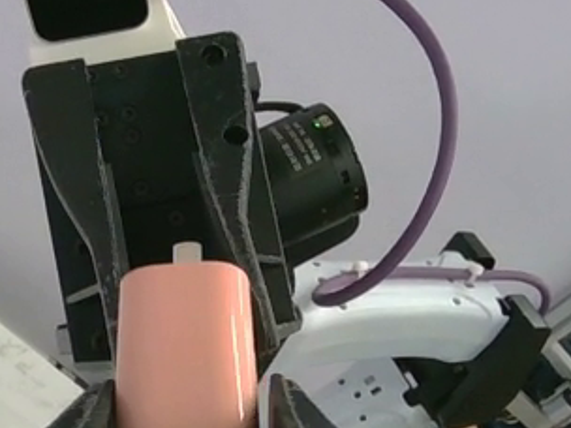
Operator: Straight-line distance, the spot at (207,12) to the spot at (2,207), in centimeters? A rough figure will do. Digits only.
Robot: 32
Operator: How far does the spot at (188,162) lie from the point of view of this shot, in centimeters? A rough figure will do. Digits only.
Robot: 25
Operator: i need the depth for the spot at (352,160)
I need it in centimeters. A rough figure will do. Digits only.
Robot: 34
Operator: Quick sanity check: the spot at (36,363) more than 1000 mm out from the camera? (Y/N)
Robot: N.
